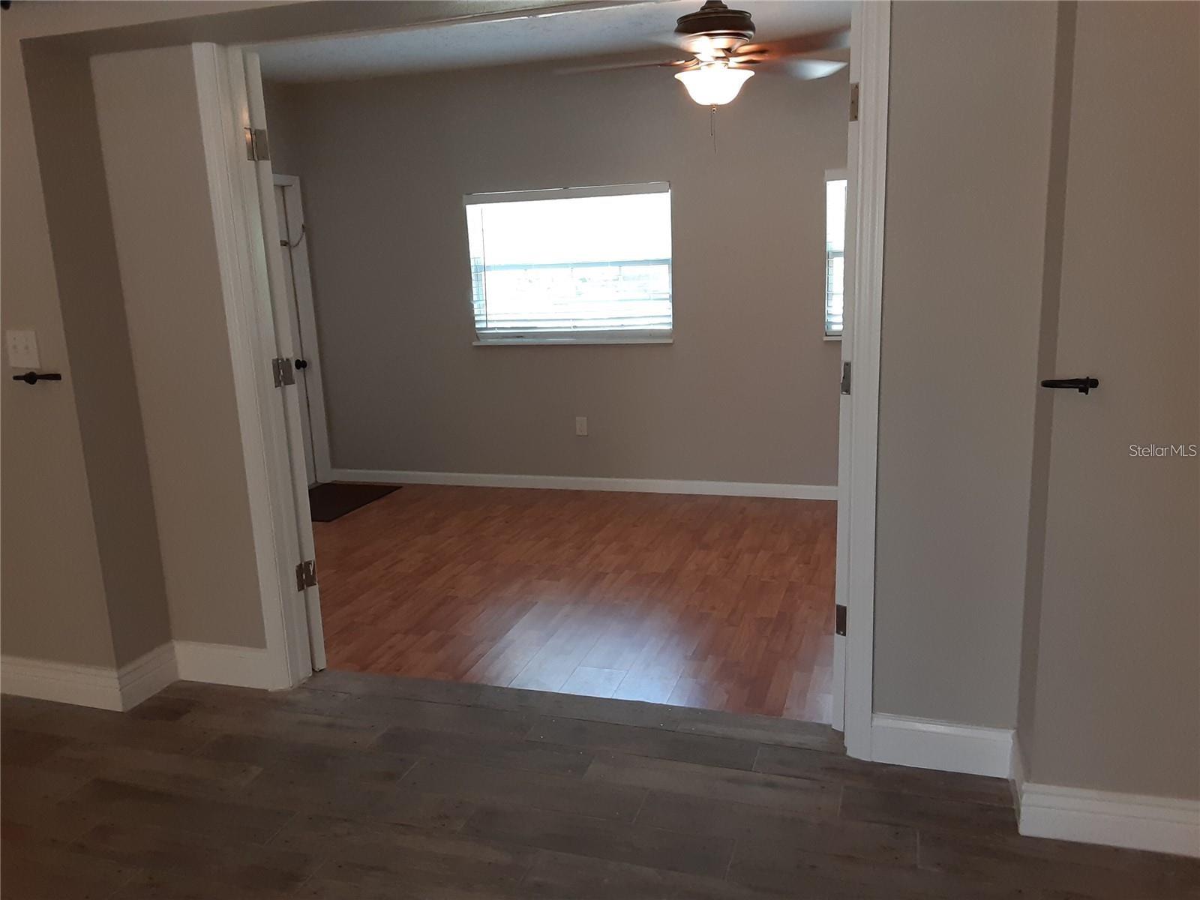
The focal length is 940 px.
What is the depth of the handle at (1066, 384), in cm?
193.3
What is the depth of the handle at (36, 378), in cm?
274.4
